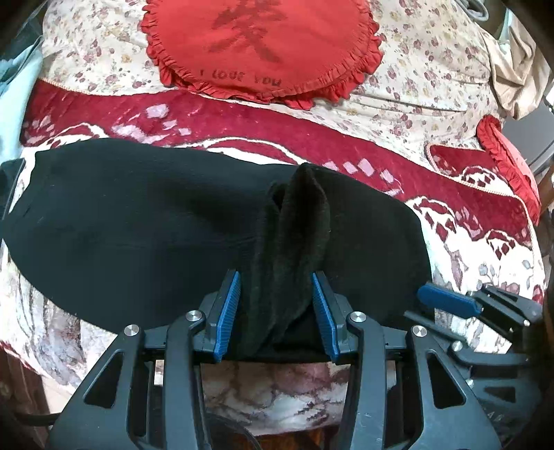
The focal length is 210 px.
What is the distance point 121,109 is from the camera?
0.652ft

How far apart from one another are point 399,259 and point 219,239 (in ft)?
0.44

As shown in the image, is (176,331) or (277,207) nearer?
(176,331)

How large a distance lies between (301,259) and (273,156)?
0.401ft

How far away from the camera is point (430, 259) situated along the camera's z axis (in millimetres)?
199

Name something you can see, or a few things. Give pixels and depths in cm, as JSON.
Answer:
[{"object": "round red frilled cushion", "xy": [263, 48], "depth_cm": 23.5}, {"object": "black pants", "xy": [139, 228], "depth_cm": 11.8}]

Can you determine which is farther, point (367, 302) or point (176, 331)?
point (367, 302)

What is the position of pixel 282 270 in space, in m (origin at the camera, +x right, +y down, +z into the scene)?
(0.005, 0.025, 0.121)

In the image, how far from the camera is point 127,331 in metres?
0.06

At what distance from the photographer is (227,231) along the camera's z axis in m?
0.13

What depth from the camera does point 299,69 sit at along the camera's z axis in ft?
0.88

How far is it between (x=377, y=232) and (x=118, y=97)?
385mm

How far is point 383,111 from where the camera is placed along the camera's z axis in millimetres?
391

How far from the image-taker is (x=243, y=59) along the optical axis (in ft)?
0.81

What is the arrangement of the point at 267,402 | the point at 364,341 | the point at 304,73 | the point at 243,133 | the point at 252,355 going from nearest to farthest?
1. the point at 364,341
2. the point at 252,355
3. the point at 267,402
4. the point at 243,133
5. the point at 304,73

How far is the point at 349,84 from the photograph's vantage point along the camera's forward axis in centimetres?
32.6

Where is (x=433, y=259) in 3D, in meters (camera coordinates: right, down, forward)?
(0.192, 0.040, 0.203)

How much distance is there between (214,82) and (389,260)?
13.73 inches
